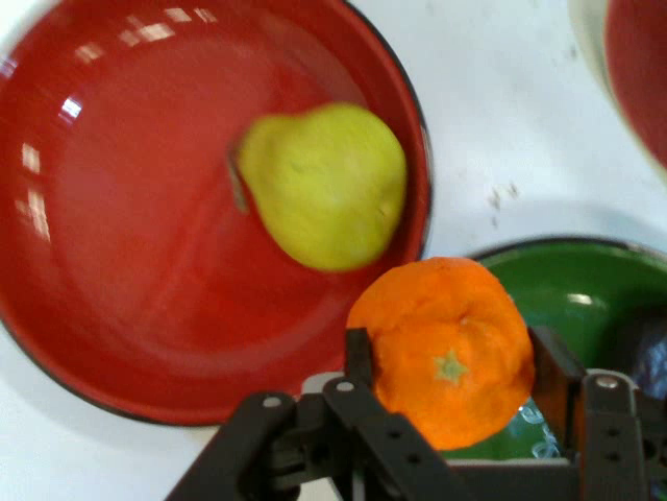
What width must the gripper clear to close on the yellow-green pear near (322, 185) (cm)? 7.5 cm.
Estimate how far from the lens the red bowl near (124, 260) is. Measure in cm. 35.7 cm.
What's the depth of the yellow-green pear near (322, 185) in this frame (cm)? 28.0 cm.
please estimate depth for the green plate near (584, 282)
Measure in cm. 33.2 cm.
